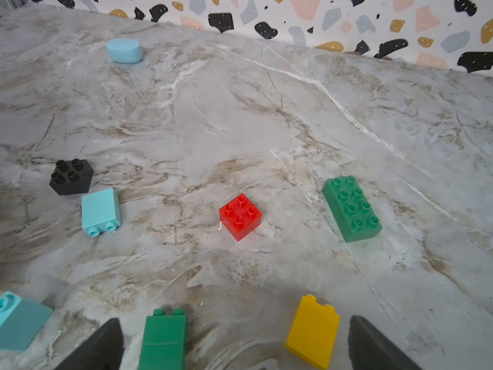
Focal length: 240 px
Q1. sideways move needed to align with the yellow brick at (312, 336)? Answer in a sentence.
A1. To be in line with the yellow brick at (312, 336), the fingertips should slide 57 mm right.

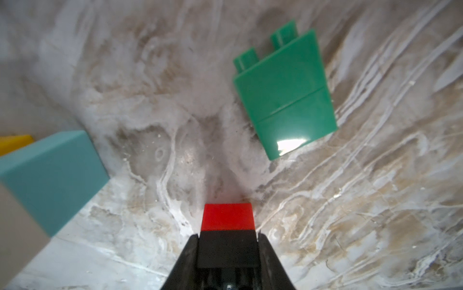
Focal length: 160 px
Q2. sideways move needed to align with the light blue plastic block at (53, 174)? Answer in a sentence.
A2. To be in line with the light blue plastic block at (53, 174), the fingertips should slide 78 mm left.

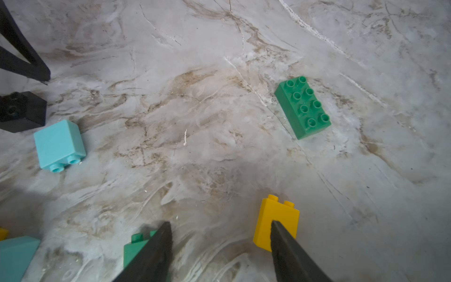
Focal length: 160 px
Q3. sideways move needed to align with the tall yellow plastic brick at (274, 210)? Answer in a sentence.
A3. To be in line with the tall yellow plastic brick at (274, 210), the fingertips should slide 47 mm right.

